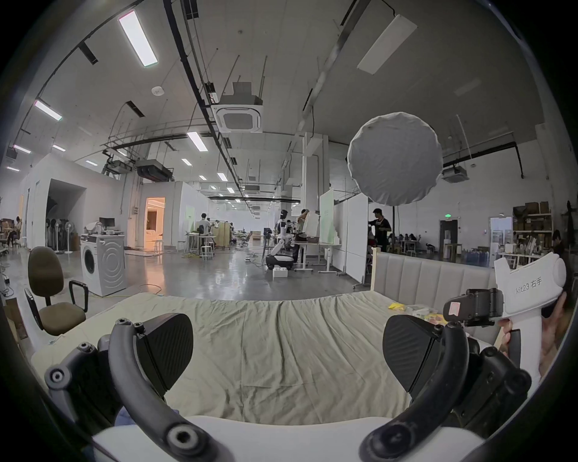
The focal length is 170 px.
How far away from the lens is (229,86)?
3.709 metres

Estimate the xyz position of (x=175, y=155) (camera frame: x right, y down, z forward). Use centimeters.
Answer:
(-496.4, -334.5, 595.5)

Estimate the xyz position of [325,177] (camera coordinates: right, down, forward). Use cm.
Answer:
(140.3, -206.7, 627.8)

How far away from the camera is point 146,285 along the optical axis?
224.1 cm

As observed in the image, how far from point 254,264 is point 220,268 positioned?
1038 mm

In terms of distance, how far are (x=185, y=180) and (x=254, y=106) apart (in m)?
5.809

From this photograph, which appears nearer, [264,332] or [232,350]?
[232,350]

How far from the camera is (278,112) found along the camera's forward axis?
16.117ft

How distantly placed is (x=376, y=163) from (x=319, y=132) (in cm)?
557.7

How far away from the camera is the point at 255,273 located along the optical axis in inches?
156.83

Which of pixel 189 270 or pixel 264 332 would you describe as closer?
pixel 264 332

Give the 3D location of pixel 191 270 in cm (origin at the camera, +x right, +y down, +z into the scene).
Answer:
(-242.1, 95.4, 373.7)

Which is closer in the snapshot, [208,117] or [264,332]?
[264,332]

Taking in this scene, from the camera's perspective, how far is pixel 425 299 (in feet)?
2.581

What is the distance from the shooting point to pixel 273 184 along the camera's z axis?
7.768 meters

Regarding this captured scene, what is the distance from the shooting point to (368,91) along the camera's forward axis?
3303 millimetres

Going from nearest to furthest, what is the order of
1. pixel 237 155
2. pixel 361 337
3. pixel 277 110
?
1. pixel 361 337
2. pixel 277 110
3. pixel 237 155

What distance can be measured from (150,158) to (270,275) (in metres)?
6.728

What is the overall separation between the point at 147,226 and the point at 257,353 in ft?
25.830

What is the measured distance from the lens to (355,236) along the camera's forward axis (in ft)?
10.829

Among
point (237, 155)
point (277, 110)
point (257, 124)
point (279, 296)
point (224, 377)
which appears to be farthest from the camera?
point (237, 155)

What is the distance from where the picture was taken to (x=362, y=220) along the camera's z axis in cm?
304.0

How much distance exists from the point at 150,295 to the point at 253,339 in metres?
0.913
